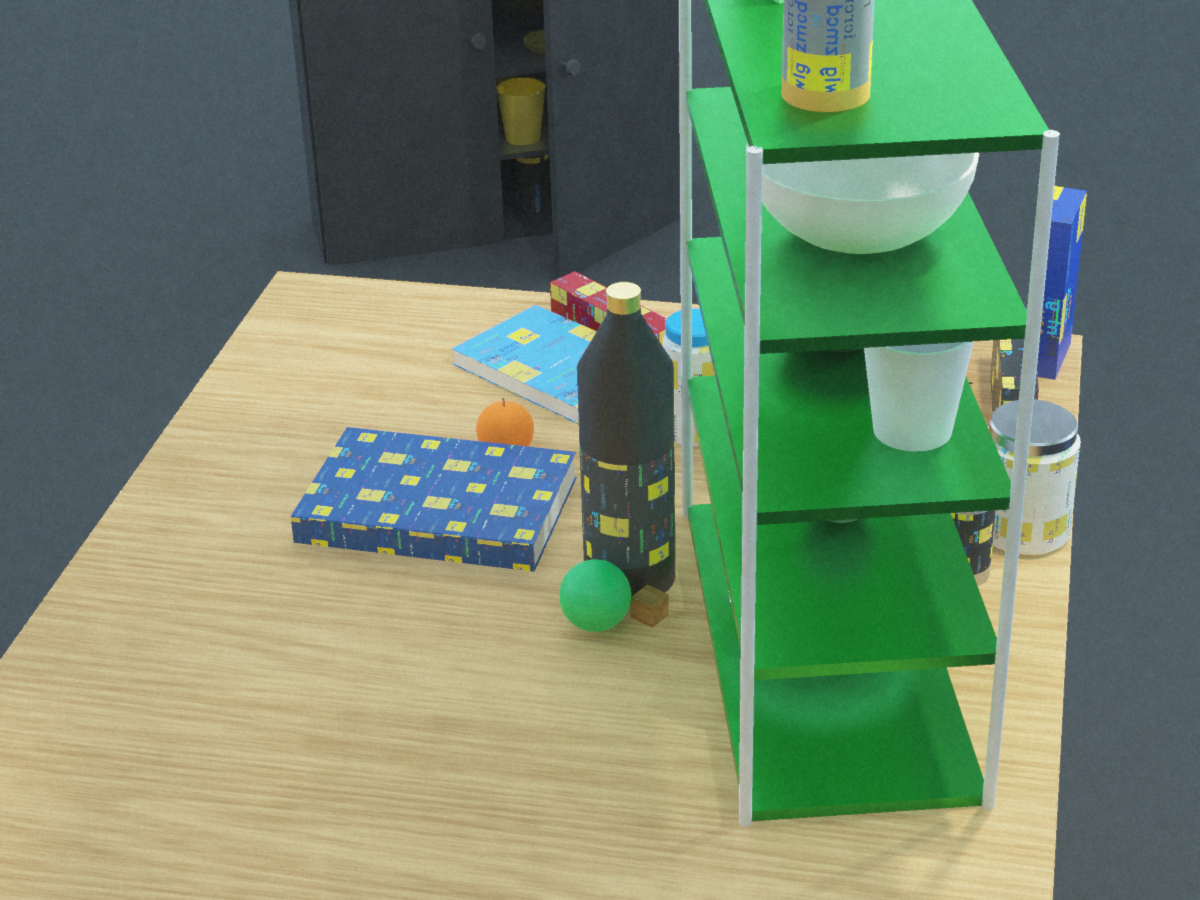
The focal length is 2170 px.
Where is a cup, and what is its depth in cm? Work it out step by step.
Pixel: (916, 392)
Edge pixels: (870, 400), (960, 395)
Span in pixels = sqrt((960 - 870)^2 + (400 - 395)^2) = 90 px
Actual span: about 6.9 cm
Depth = focal length * actual span / span in pixels = 2170 * 6.9 / 90 = 166.4 cm
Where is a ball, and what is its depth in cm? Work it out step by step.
Pixel: (595, 595)
Edge pixels: (559, 596), (630, 596)
Span in pixels = 630 - 559 = 71 px
Actual span: about 6.5 cm
Depth = focal length * actual span / span in pixels = 2170 * 6.5 / 71 = 198.7 cm
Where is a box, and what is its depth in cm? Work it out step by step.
Pixel: (1060, 279)
Edge pixels: (1050, 378), (1070, 189)
Span in pixels = sqrt((1070 - 1050)^2 + (378 - 189)^2) = 190 px
Actual span: about 20.6 cm
Depth = focal length * actual span / span in pixels = 2170 * 20.6 / 190 = 235.3 cm
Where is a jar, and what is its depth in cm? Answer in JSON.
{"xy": [1042, 475], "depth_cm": 203.8}
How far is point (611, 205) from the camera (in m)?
3.949
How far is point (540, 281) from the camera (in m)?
3.926
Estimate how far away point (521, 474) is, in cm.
218.1
